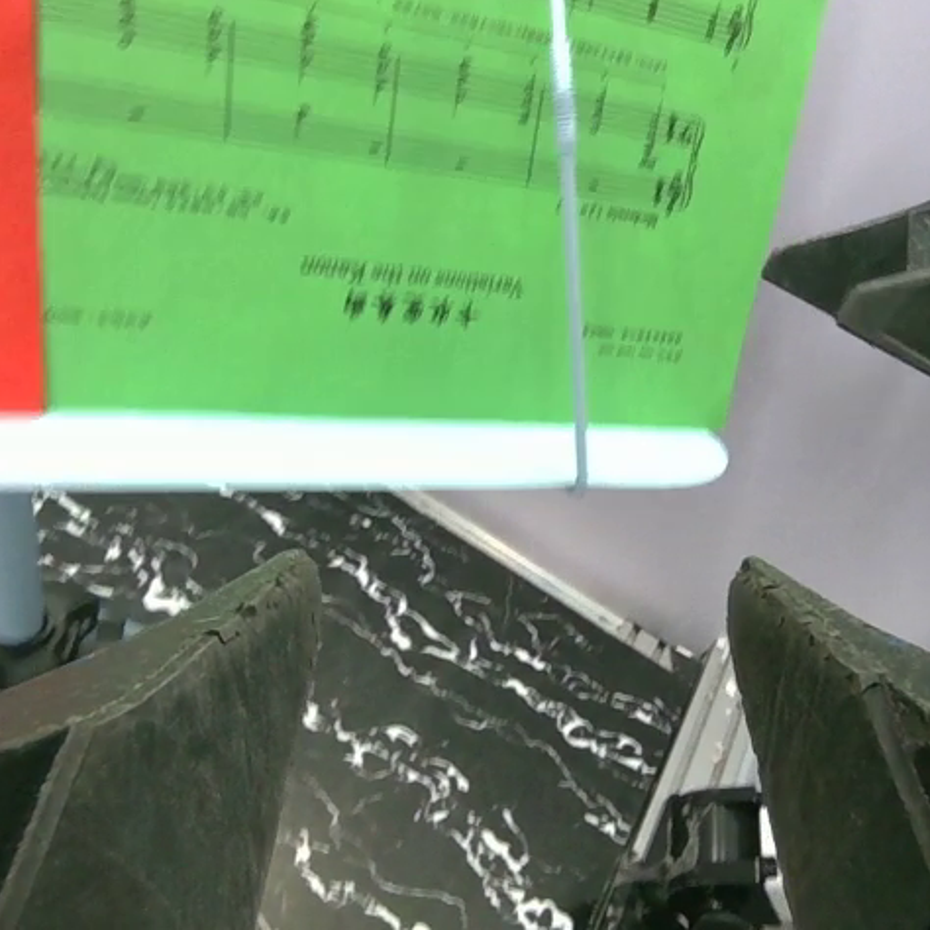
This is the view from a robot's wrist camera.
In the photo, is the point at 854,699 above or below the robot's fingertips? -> below
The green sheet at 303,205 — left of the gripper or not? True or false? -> true
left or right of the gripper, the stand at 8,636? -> left
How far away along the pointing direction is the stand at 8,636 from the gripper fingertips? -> about 7.2 centimetres
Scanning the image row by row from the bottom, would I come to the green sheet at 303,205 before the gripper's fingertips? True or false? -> false
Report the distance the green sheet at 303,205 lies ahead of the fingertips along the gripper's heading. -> about 9.0 centimetres
